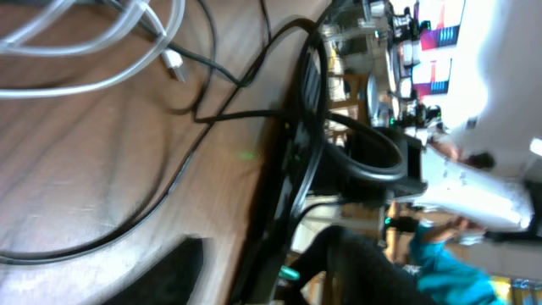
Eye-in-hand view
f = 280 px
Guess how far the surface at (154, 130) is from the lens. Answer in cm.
around 20.2 cm

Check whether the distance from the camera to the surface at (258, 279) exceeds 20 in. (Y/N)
N

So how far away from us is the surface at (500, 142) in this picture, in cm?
around 306.8 cm

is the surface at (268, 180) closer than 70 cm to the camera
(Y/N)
Y

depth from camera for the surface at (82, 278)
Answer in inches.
around 6.1 in

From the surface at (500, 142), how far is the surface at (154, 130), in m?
around 3.911 m

